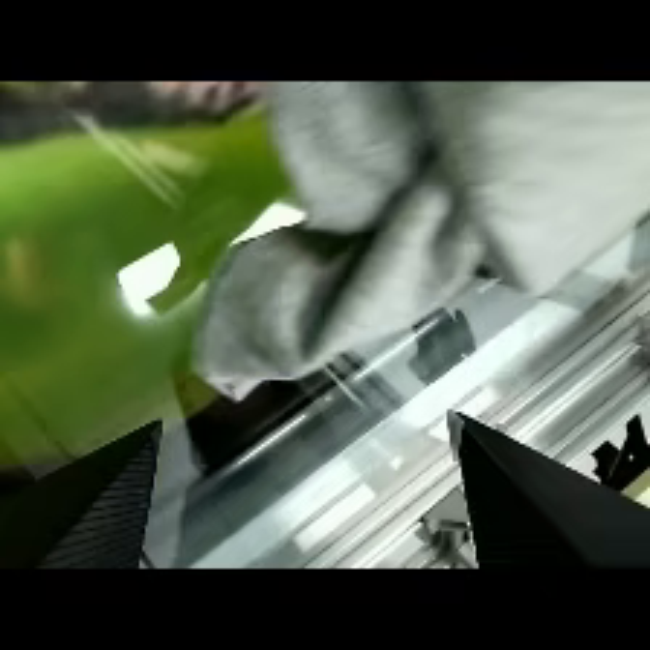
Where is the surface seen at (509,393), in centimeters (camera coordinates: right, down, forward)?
(13.7, 3.8, 46.2)

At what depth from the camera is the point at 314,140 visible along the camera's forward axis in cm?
25.0

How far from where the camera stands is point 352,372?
0.36 m

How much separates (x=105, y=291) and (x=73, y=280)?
0.01 meters

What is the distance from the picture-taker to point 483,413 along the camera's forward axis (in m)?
0.46

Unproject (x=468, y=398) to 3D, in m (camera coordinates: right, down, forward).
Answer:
(0.102, 0.039, 0.430)

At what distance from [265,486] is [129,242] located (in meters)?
0.17

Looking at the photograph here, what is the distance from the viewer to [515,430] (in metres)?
0.46

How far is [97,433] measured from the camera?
0.28 m

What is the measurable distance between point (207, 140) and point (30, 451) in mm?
134

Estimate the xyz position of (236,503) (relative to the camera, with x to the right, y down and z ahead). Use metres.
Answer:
(-0.034, 0.086, 0.358)

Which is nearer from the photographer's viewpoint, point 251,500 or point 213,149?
point 213,149

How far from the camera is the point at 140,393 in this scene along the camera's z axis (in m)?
0.28

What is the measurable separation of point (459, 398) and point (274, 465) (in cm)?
13.1

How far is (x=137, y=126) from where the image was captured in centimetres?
20.9

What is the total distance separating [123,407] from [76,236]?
0.276 feet

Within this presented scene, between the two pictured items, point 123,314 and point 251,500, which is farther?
point 251,500

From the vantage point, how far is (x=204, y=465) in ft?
1.08

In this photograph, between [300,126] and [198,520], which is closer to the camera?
[300,126]

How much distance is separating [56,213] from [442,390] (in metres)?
0.26

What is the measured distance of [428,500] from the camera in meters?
0.44
